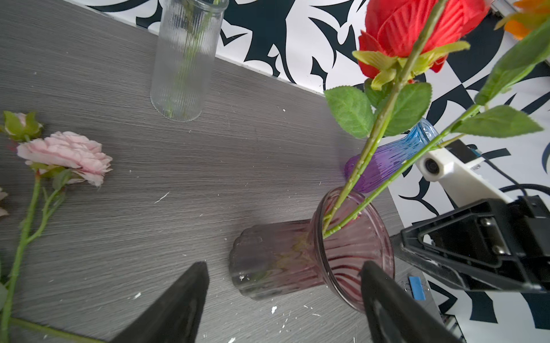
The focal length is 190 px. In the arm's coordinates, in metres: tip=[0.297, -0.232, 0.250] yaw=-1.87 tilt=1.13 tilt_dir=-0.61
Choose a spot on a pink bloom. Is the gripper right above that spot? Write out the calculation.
Pink bloom: at (65, 154)
Going straight down, the gripper lands at: (186, 289)
Offset right in the image ≈ -0.162 m
Offset up in the image ≈ 0.114 m
Image right, in the arm's axes = (cos(yaw), sin(yaw)) = (cos(-1.87), sin(-1.87)) = (-0.295, -0.956)
Image up, in the arm's axes = (-sin(yaw), cos(yaw)) = (0.956, -0.295)
Move = offset right × image right + offset up × image up = -0.162 × (-0.295, -0.956) + 0.114 × (0.956, -0.295) = (0.157, 0.121) m
Goal = tip + move = (0.297, -0.232) + (0.157, 0.121) = (0.454, -0.111) m
Distance to move = √(0.157² + 0.121²) = 0.198 m
Lined up (within 0.02 m)? 0.198 ≥ 0.02, so no
